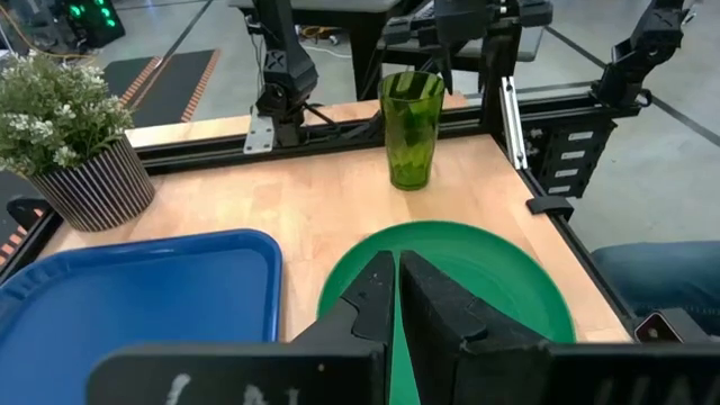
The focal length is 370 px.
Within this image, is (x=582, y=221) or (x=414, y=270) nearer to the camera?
(x=414, y=270)

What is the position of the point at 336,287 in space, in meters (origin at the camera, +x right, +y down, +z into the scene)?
(-0.029, 0.092, 0.409)

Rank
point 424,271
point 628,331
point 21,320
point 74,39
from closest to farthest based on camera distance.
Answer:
point 424,271, point 628,331, point 21,320, point 74,39

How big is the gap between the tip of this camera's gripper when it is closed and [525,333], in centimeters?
5.2

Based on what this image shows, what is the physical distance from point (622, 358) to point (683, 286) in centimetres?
75.6

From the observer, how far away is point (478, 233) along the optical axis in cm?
44.1

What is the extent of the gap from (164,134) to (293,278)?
0.469m

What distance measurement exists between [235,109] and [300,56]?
2093mm

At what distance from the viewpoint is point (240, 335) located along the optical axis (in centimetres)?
40.2

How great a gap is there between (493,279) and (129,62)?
393.4cm

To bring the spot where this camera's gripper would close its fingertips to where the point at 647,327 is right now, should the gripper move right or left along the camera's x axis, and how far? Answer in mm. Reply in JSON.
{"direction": "right", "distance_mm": 263}

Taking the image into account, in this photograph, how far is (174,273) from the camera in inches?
18.59

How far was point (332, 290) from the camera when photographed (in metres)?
0.404

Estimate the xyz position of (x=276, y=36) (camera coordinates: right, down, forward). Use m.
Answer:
(-0.127, -0.248, 0.532)

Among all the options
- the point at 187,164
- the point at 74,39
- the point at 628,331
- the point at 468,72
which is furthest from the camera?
the point at 74,39

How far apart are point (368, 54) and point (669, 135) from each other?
2.022m

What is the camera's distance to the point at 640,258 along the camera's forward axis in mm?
631

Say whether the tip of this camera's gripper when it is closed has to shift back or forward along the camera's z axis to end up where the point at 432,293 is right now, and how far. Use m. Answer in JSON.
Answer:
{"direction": "back", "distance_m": 0.034}

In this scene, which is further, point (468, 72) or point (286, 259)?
point (468, 72)

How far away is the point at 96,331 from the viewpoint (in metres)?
0.418

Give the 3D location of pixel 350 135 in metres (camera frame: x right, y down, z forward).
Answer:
(-0.022, -0.124, 0.644)

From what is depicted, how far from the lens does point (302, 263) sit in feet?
1.548

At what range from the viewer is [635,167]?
182.0cm

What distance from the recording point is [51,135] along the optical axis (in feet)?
1.405

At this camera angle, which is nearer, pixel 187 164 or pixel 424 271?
pixel 424 271

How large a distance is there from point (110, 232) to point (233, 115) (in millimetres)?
2038

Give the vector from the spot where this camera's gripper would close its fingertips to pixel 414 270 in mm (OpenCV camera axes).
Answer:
(2, -3, -21)
